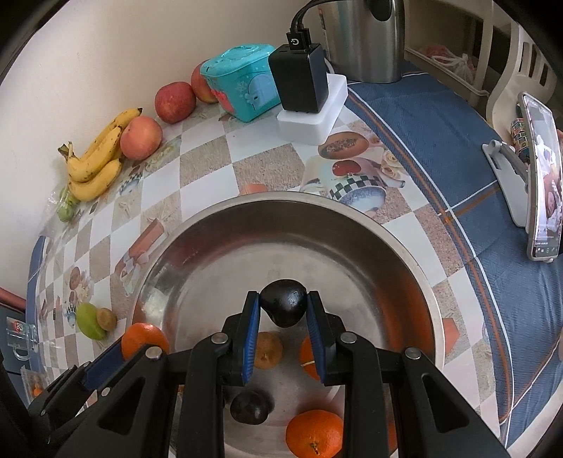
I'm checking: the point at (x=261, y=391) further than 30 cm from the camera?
no
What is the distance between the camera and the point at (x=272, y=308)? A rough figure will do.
Around 11 cm.
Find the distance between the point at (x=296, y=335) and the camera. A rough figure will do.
Somewhere near 14 cm.
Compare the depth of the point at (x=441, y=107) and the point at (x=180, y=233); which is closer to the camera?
The point at (x=180, y=233).
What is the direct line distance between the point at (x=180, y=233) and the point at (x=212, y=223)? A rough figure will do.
3 cm
